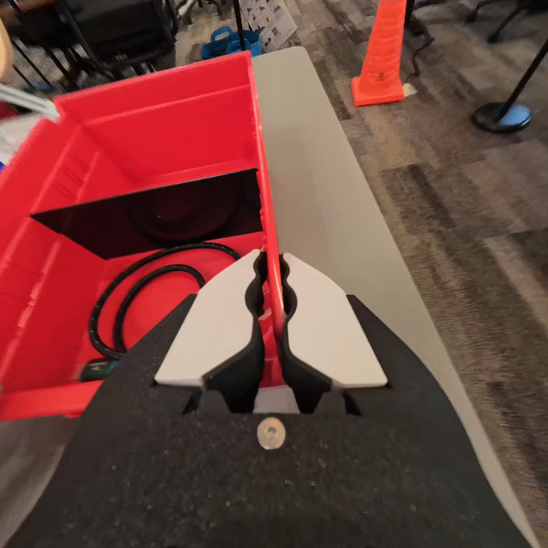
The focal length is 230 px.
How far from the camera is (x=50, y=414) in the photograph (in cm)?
13.7

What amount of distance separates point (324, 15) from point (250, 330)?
348.1 cm

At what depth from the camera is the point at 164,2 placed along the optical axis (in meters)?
1.289

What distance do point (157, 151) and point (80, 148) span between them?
77mm

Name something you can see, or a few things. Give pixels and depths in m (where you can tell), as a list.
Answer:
- cable (204, 245)
- orange cone (382, 53): 1.298 m

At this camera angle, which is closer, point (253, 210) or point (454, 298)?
point (253, 210)

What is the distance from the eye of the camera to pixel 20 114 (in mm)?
2021

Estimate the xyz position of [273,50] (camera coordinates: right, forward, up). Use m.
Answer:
(-0.001, 1.781, 1.734)

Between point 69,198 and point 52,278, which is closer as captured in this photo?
point 52,278

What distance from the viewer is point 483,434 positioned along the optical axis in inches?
5.57

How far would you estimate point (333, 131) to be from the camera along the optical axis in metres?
0.310

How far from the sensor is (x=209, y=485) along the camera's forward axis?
0.042 meters

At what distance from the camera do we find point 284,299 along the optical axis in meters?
0.106

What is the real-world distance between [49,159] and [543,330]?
1236mm

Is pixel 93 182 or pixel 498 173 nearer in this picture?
pixel 93 182

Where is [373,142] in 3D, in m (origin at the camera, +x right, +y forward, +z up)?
(0.565, 1.302, 0.745)

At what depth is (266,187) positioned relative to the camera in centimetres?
14.1

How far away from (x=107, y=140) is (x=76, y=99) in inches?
1.66
